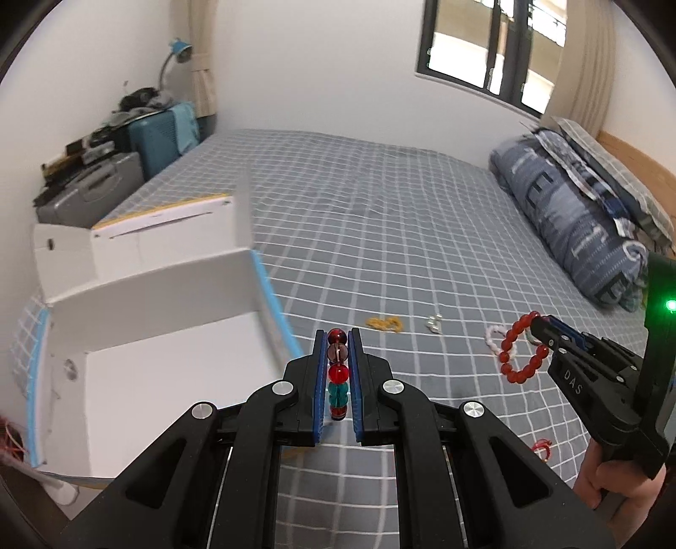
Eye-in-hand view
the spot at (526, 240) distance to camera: 736 mm
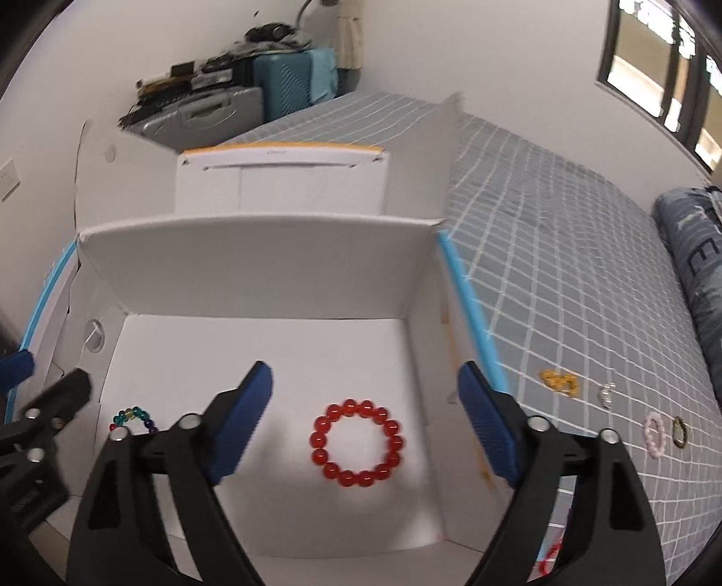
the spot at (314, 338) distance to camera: 263 mm
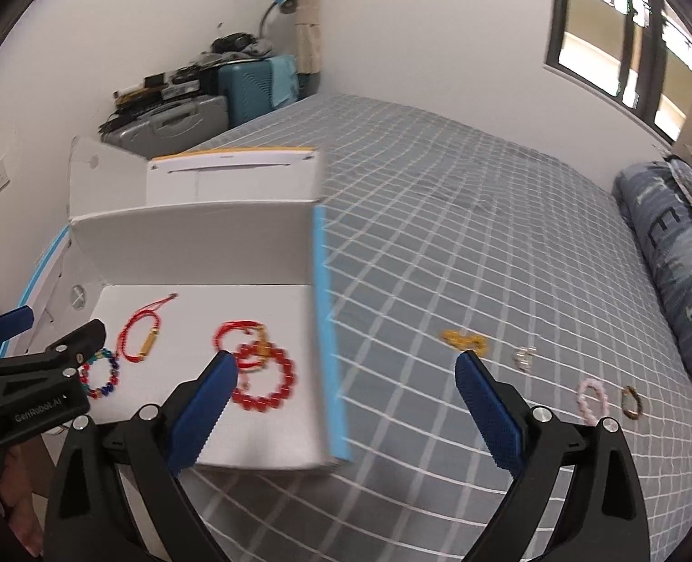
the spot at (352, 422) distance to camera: 240 mm
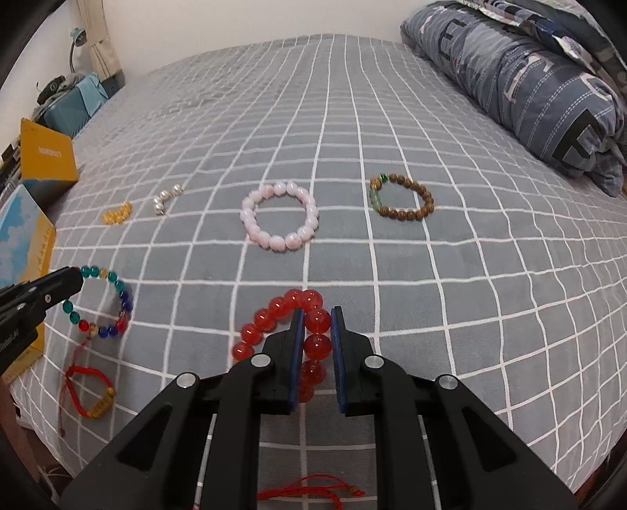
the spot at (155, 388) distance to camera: 121 mm
